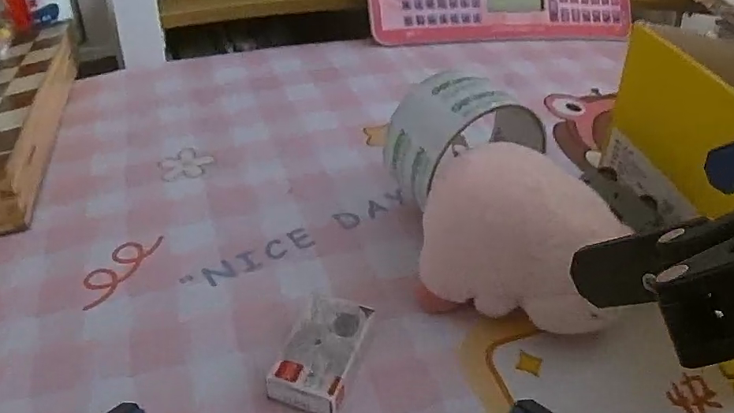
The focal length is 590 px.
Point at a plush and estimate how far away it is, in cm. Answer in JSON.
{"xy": [509, 218], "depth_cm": 24.5}
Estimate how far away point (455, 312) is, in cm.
28.7
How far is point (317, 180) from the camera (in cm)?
37.1
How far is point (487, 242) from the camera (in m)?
0.251
